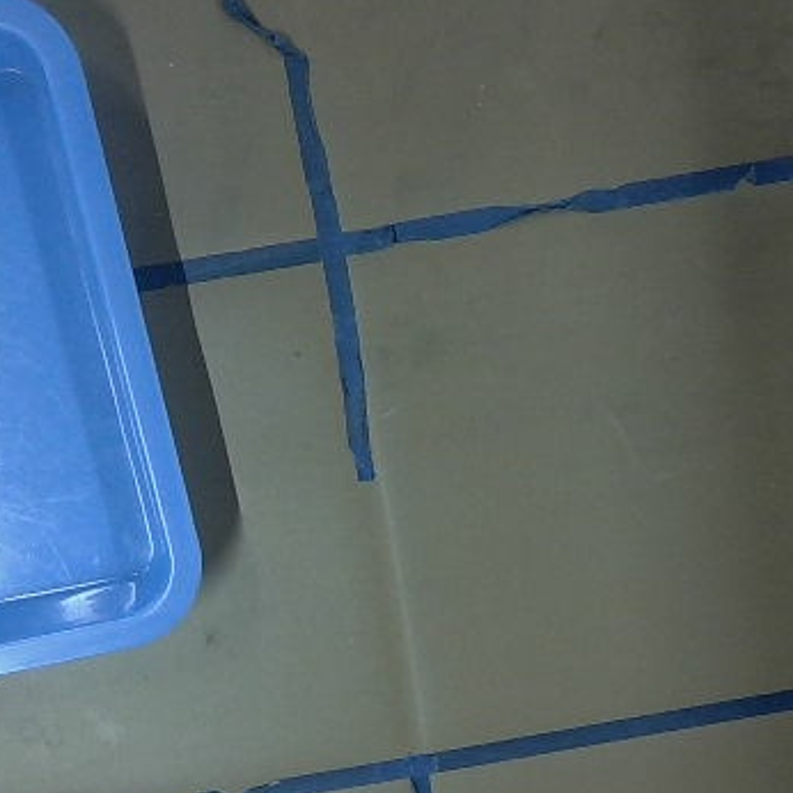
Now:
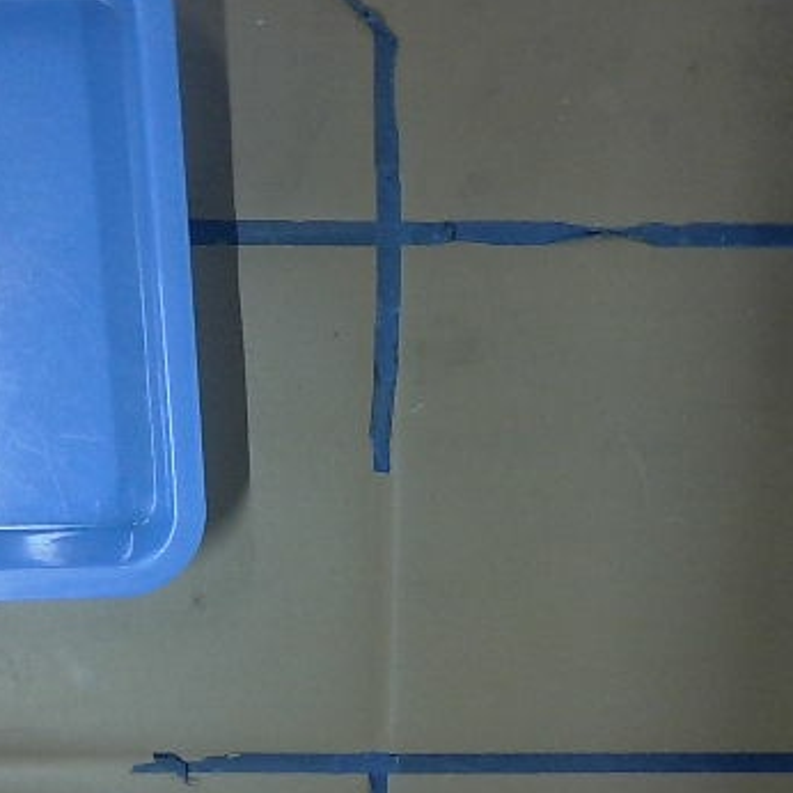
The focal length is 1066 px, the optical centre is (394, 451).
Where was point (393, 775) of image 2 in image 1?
[434, 775]
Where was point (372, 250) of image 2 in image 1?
[319, 267]
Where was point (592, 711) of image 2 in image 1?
[618, 679]
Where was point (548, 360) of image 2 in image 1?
[511, 343]
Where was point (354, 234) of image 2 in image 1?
[298, 254]
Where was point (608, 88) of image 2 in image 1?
[520, 67]
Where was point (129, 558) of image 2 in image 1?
[134, 607]
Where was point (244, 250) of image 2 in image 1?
[194, 289]
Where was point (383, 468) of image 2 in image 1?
[368, 477]
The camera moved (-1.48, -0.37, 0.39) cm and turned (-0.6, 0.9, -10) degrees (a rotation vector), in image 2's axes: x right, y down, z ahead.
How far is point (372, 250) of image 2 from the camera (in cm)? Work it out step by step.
In image 1: (319, 267)
Lens distortion: small
Without the rotation = (319, 267) rotated by (0.6, -0.9, 10) degrees = (336, 244)
Shift in x = 336 − 372 = -36 px
Pixels from centre = 336 − 394 = -58 px
Depth = (focal length × move right − pixels from centre × move ahead) / shift = (1066 × (-1.48) − (-58) × 0.39) / (-36) = (-1577.68 − (-22.62)) / (-36) = -1555.06 / (-36) = 43.2 cm
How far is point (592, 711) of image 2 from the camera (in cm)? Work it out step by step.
In image 1: (618, 679)
Lens distortion: small
Without the rotation = (618, 679) rotated by (0.6, -0.9, 10) degrees = (558, 701)
Shift in x = 558 − 592 = -34 px
Pixels from centre = 558 − 394 = 164 px
Depth = (focal length × move right − pixels from centre × move ahead) / shift = (1066 × (-1.48) − 164 × 0.39) / (-34) = (-1577.68 − 63.96) / (-34) = -1641.64 / (-34) = 48.3 cm
